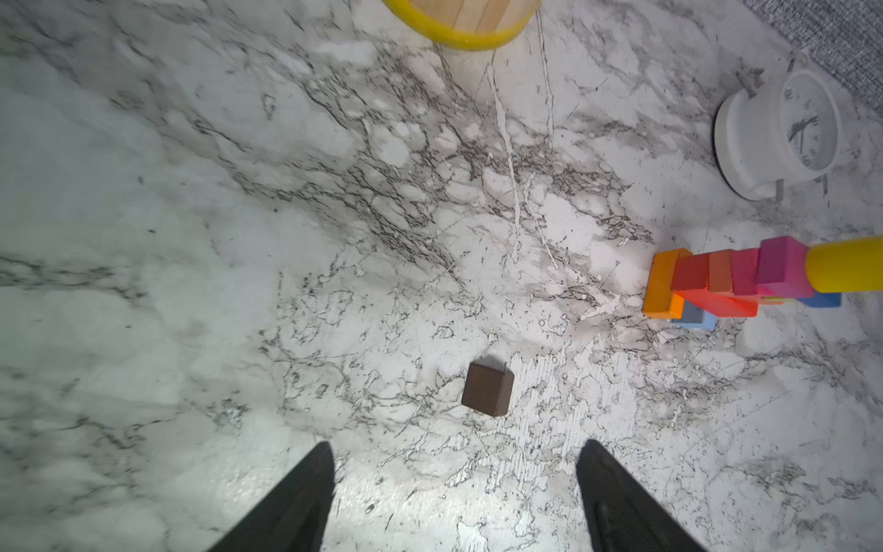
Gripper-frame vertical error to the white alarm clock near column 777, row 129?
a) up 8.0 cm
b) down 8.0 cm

a

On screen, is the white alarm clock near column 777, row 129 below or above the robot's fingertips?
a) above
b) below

a

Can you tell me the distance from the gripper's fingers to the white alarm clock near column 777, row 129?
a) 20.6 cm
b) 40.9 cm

b

